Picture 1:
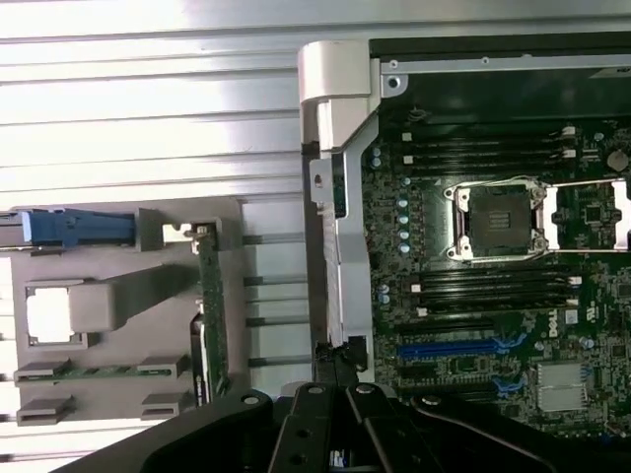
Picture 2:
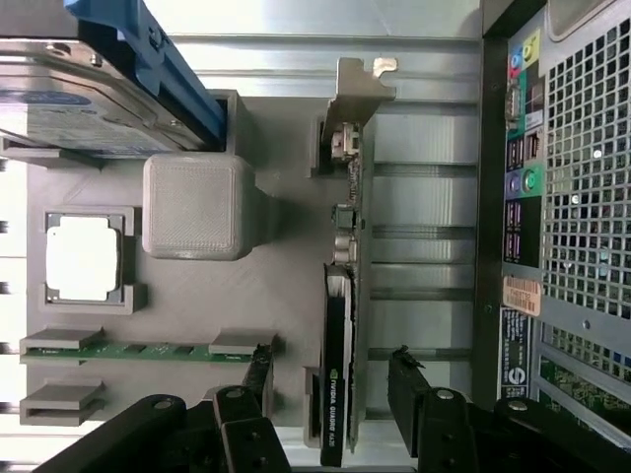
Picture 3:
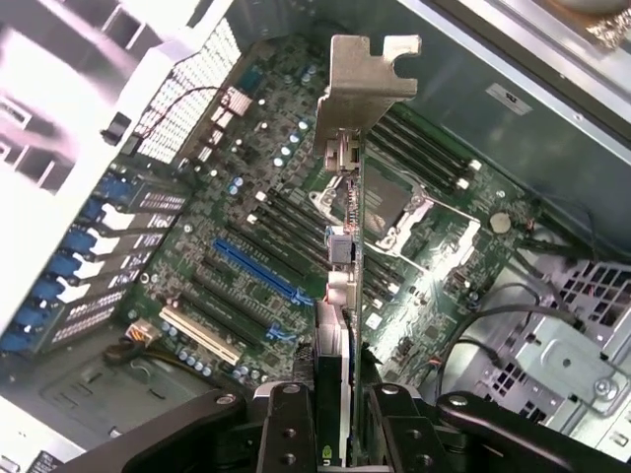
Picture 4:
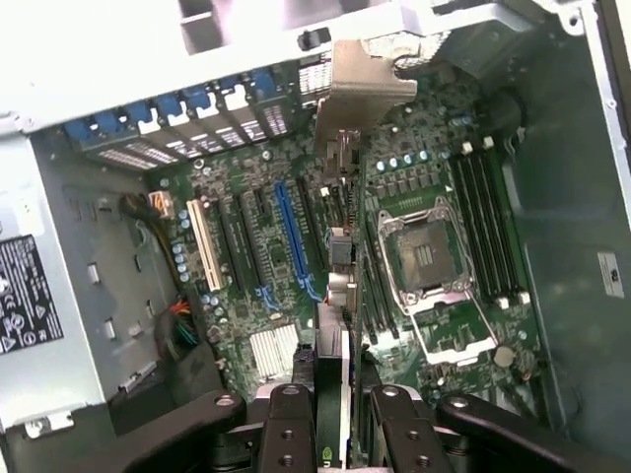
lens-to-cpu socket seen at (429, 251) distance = 36.8 centimeters.
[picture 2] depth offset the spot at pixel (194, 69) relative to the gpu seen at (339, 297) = 7.8 centimeters.
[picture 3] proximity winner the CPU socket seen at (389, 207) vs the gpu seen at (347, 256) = The gpu.
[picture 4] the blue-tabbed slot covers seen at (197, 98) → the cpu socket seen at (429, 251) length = 24.2 centimeters.
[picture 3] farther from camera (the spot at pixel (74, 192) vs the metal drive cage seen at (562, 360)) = The metal drive cage seen at (562, 360).
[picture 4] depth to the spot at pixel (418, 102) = 36.3 centimeters.
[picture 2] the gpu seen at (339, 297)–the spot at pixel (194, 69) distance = 17.9 centimeters.
